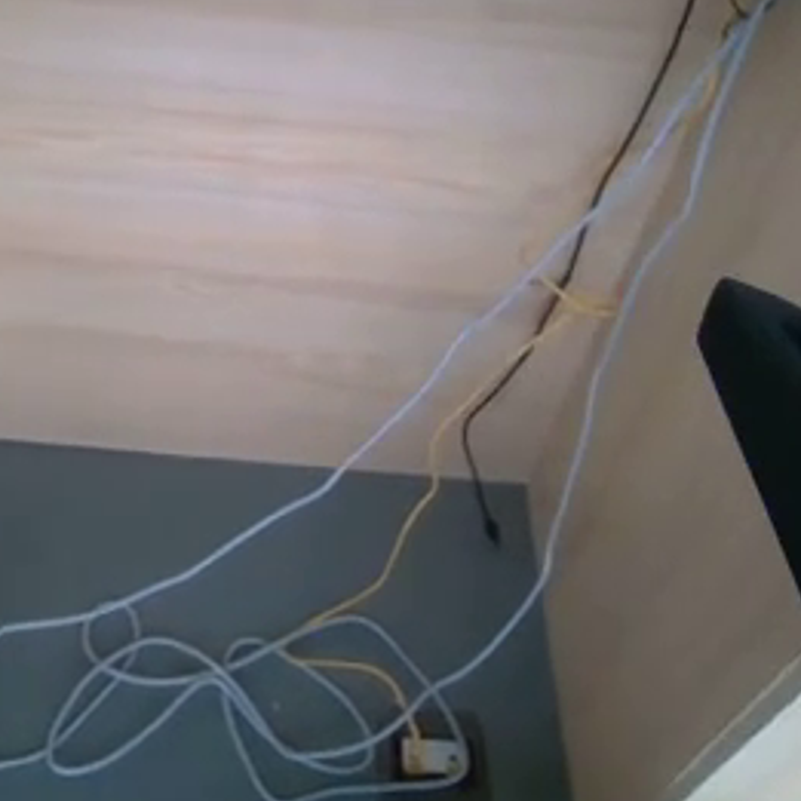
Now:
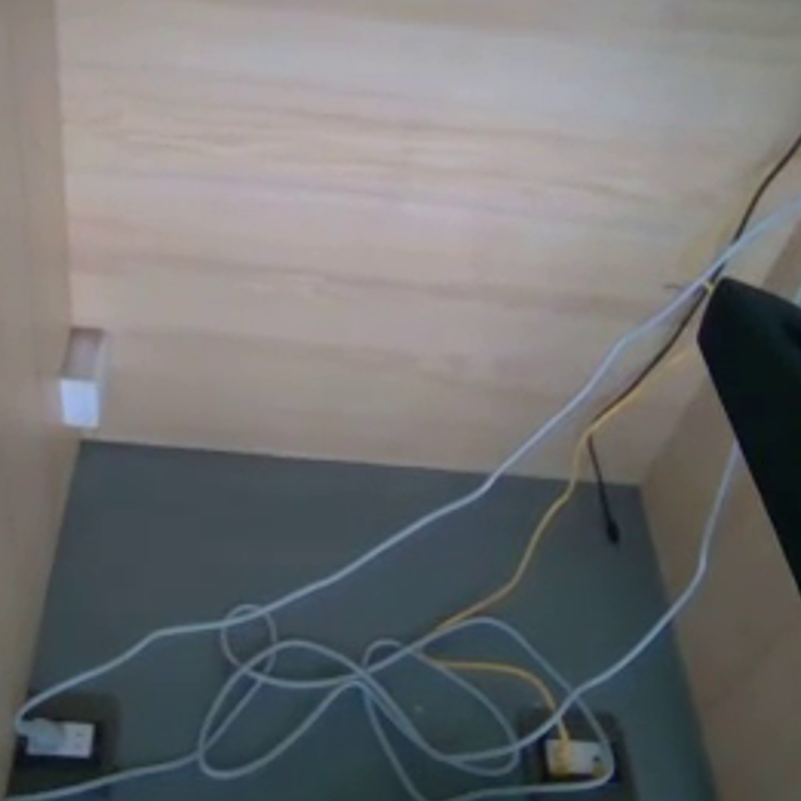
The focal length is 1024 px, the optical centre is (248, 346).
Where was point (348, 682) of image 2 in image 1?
[205, 680]
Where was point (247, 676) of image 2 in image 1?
[104, 673]
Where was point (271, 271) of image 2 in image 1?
[127, 267]
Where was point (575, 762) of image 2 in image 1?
[430, 761]
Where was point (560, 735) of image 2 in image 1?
[411, 732]
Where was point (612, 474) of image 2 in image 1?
[491, 471]
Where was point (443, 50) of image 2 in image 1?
[265, 44]
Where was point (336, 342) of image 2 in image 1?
[201, 338]
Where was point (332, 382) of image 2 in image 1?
[203, 378]
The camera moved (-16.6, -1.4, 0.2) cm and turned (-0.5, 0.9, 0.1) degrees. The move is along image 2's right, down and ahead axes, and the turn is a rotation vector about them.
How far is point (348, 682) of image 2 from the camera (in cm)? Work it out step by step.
Same point in image 1: (205, 680)
Lens distortion: small
With the camera's turn undone = (205, 680) rotated by (0.5, -0.9, -0.1) degrees = (190, 670)
Parallax in x = 190 - 348 = -158 px
Pixels from centre = 190 - 248 = -58 px
Depth = (focal length · move right - pixels from centre · move ahead) / parallax = (1024 · (-16.6) - (-58) · 0.2) / (-158) = (-16998.4 - (-11.6)) / (-158) = -16986.8 / (-158) = 107.5 cm
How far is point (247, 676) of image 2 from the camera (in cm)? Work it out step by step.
Same point in image 1: (104, 673)
Lens distortion: small
With the camera's turn undone = (104, 673) rotated by (0.5, -0.9, -0.1) degrees = (89, 664)
Parallax in x = 89 - 247 = -158 px
Pixels from centre = 89 - 248 = -159 px
Depth = (focal length · move right - pixels from centre · move ahead) / parallax = (1024 · (-16.6) - (-159) · 0.2) / (-158) = (-16998.4 - (-31.8)) / (-158) = -16966.6 / (-158) = 107.4 cm
